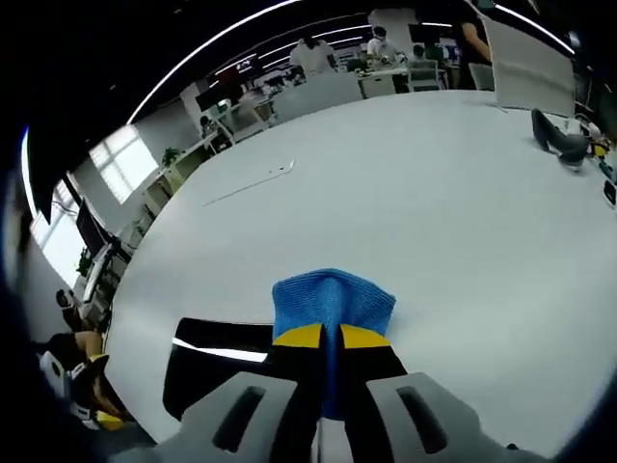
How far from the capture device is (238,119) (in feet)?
5.63

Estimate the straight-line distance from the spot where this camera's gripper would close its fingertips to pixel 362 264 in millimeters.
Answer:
98

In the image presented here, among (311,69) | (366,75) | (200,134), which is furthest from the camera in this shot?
(200,134)

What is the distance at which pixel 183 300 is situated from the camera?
27.5 cm

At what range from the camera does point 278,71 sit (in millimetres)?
3501

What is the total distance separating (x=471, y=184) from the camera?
0.780ft

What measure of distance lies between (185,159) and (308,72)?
3086 mm

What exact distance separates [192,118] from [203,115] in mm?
641

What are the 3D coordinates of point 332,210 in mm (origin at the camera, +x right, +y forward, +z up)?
(19, 298, 35)

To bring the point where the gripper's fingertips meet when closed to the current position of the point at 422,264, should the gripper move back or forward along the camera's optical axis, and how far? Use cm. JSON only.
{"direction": "forward", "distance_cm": 6.2}

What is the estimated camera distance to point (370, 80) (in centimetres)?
191.4

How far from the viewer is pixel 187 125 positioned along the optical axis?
13.639 ft

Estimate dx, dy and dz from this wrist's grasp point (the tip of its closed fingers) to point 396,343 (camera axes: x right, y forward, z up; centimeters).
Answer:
(5.5, 1.9, -3.8)

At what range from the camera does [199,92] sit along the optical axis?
3.81 meters

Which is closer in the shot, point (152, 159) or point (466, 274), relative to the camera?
point (466, 274)

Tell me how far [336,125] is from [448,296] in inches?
23.84

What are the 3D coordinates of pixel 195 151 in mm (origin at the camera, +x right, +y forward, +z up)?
(-2644, 3474, 1766)

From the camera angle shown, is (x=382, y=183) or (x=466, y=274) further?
(x=382, y=183)

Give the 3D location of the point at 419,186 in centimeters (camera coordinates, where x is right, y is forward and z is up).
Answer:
(15.1, 27.2, 7.2)

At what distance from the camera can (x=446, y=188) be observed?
0.25 metres

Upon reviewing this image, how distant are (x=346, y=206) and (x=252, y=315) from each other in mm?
196

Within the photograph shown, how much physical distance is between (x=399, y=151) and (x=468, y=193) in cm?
17.7

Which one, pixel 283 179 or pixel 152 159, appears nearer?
pixel 283 179

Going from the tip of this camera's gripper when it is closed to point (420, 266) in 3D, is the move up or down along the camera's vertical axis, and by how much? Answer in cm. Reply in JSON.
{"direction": "up", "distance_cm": 2.2}

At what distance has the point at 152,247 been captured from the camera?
1.645 ft

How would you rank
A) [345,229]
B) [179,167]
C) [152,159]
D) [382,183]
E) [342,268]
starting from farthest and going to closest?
[152,159] > [179,167] > [382,183] > [345,229] > [342,268]

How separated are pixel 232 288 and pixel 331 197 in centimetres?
20.5
